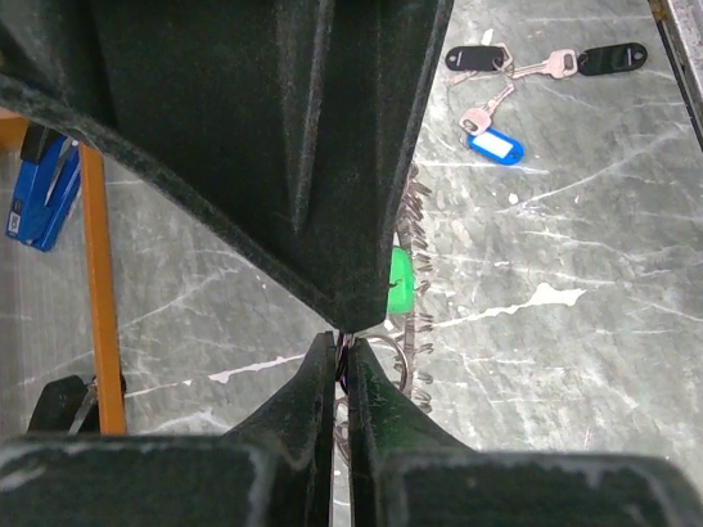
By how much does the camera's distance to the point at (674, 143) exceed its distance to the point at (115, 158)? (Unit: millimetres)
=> 300 mm.
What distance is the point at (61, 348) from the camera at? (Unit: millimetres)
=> 523 mm.
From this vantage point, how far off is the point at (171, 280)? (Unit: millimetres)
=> 492 mm.
